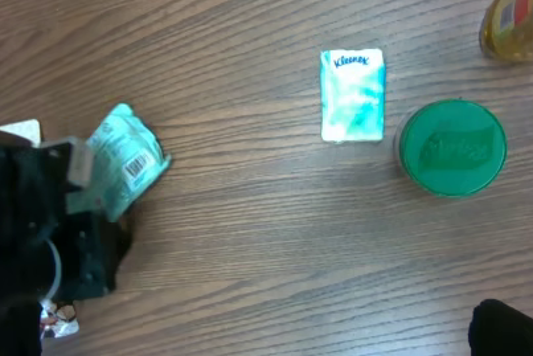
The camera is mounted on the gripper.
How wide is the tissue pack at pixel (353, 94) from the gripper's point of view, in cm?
Somewhere near 5.1 cm.
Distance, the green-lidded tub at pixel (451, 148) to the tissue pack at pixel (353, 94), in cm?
approx 9.6 cm
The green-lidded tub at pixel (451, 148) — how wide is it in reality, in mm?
68 mm
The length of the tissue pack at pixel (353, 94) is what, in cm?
Approximately 7.4 cm.
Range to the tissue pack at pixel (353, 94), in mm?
The camera is 349 mm from the tissue pack at pixel (353, 94).
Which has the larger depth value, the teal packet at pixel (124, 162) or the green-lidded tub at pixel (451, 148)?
The teal packet sits farther back.
